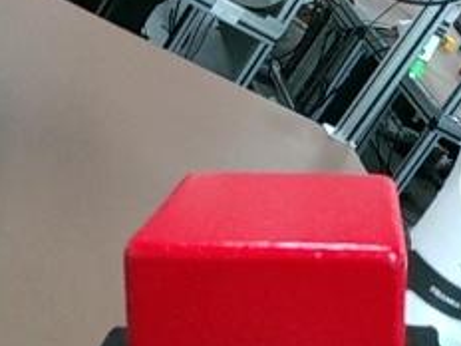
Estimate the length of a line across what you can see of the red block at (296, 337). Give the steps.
Physical size ~ 4.9 cm
Opposite edges: (130, 337), (402, 337)
Size in the image = 402 - 130 = 272 px
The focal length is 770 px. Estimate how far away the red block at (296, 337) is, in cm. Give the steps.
Depth = focal length * physical size / size in the image = 770 * 4.9 / 272 = 13.9 cm
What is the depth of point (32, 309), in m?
0.67
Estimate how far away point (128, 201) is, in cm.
91.2
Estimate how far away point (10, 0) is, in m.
1.23
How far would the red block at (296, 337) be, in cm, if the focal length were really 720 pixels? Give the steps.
Depth = focal length * physical size / size in the image = 720 * 4.9 / 272 = 13.0 cm
